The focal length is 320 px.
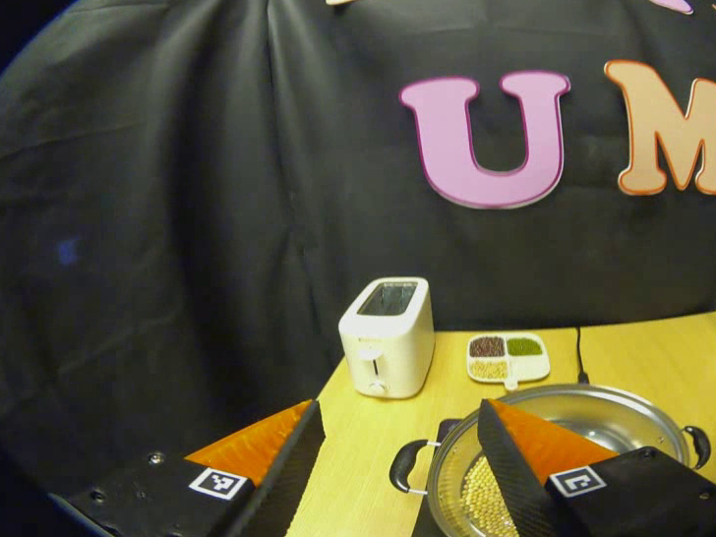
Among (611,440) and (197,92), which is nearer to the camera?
(611,440)

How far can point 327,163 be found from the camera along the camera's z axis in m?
0.64

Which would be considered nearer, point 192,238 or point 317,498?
point 317,498

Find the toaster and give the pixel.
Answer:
(387, 335)

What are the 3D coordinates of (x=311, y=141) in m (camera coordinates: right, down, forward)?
(-0.109, -0.313, 0.631)

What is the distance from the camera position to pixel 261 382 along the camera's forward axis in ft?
2.15

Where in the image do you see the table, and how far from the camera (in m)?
[360, 499], 0.300 m

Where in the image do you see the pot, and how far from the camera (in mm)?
[626, 423], 212 mm

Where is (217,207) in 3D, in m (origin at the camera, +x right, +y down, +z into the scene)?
(-0.278, -0.135, 0.565)

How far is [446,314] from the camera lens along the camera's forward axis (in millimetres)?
644

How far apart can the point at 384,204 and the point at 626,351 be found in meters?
0.60

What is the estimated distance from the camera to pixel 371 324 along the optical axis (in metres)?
0.48

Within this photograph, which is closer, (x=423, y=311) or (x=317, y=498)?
(x=317, y=498)

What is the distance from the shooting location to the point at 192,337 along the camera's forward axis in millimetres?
516

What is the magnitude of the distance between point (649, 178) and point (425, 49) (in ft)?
1.72

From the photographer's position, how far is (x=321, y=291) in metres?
0.73

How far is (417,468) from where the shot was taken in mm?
339

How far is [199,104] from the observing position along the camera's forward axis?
0.48 metres

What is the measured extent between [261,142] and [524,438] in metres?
0.72

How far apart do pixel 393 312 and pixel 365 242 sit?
206mm
